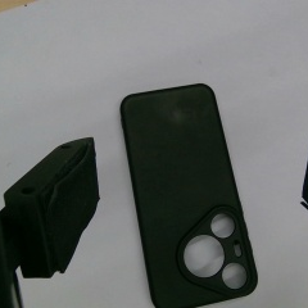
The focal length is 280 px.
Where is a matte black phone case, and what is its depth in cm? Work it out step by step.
Location: (184, 193)
Edges: (137, 205), (236, 187)
Span in the image = √((236 - 137)² + (205 - 187)²) = 101 px
Actual span ≈ 7.6 cm
Depth = focal length × actual span / span in the image = 280 × 7.6 / 101 = 21.1 cm
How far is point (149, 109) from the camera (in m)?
0.220
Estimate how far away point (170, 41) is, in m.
0.244
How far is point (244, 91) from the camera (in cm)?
23.9
